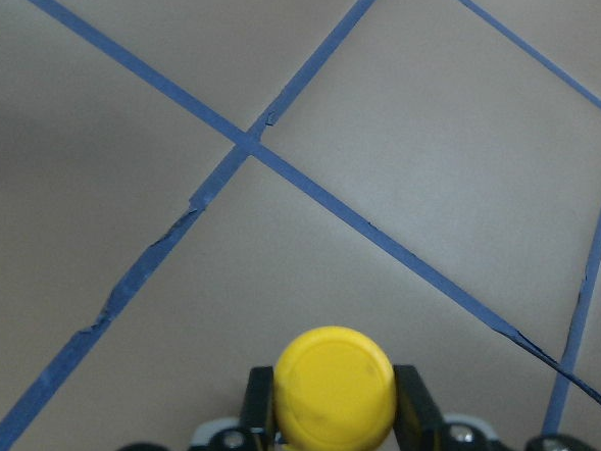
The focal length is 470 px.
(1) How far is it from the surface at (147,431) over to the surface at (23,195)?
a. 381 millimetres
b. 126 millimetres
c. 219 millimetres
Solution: b. 126 millimetres
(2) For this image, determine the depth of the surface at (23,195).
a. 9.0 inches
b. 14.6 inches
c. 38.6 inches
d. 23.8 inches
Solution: a. 9.0 inches
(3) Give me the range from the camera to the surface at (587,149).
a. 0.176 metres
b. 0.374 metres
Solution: b. 0.374 metres
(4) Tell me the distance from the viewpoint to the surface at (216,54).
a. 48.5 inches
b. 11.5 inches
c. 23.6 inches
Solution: b. 11.5 inches
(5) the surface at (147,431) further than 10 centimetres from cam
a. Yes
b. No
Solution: a. Yes
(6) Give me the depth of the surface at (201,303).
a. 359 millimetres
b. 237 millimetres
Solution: b. 237 millimetres
